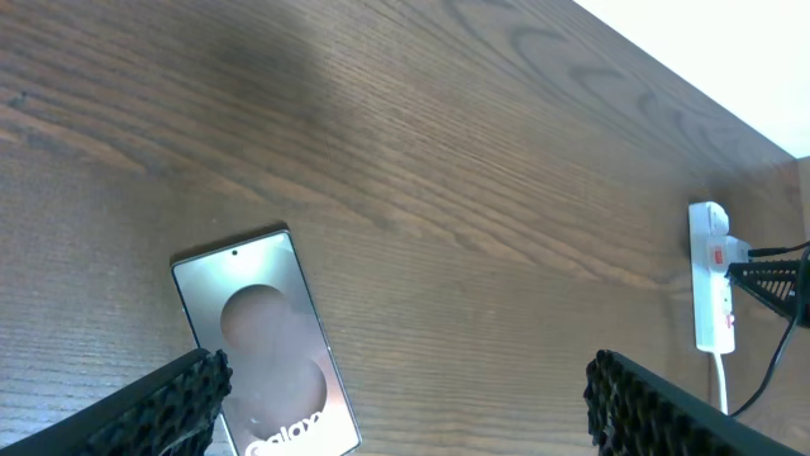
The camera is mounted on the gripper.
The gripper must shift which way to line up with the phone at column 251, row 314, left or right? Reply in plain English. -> Measured against the claw, the phone at column 251, row 314 lies left.
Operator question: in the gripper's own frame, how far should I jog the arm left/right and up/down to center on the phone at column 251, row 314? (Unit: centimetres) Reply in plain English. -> The sideways and vertical offset from the gripper's axis to the phone at column 251, row 314 is 10.3 centimetres to the left and 9.7 centimetres down.
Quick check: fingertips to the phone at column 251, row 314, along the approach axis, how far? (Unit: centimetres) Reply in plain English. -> The fingertips would come level with the phone at column 251, row 314 after a forward move of 14.6 centimetres.
